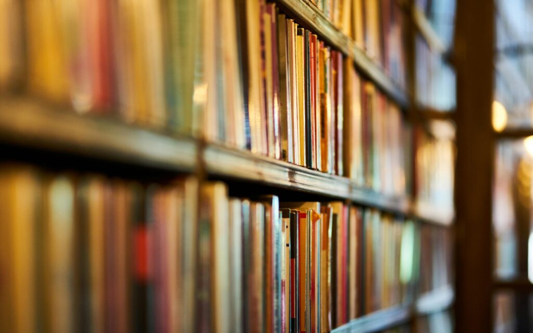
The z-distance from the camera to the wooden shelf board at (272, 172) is 1.43 m.
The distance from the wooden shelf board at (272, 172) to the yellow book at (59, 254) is 0.45 m.
